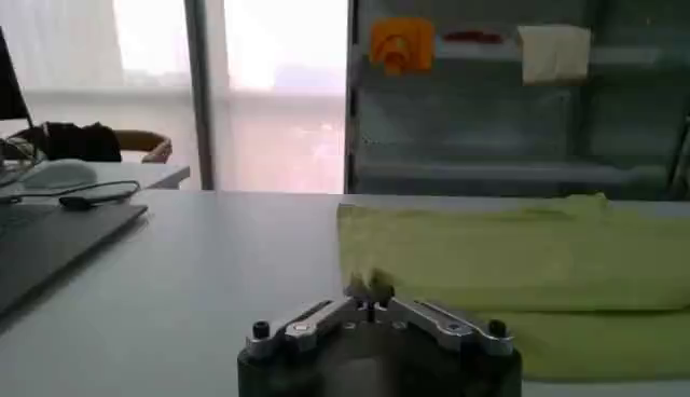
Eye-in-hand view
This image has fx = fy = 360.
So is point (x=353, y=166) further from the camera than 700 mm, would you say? Yes
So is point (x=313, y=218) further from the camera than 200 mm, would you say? Yes
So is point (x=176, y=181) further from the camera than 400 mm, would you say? Yes
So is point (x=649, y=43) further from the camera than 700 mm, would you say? Yes
